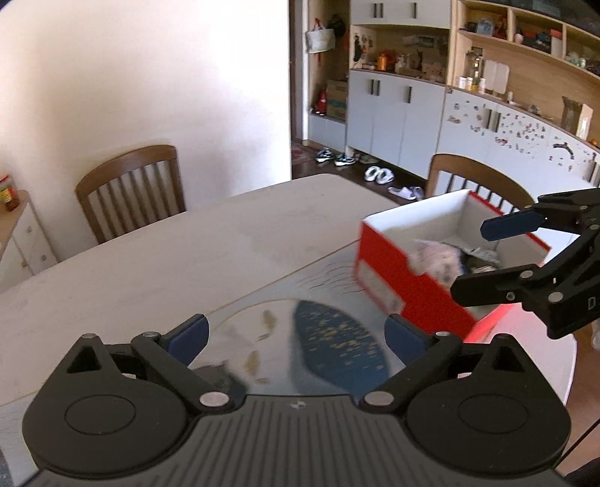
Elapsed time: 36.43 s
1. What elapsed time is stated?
36.43 s
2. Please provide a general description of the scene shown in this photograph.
The photograph shows a room containing a pale table with wooden chairs beside it and an open red box with a white interior resting on top. A black gripper occupies the foreground, and part of another black mechanical device is visible at the right. White cabinets, wooden shelves and several pairs of footwear on the floor can be seen in the background.
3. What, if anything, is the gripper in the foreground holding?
The gripper in the foreground is not holding anything.
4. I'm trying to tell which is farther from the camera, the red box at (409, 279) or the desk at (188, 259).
the desk
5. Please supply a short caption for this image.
Robot gripper above a dining table
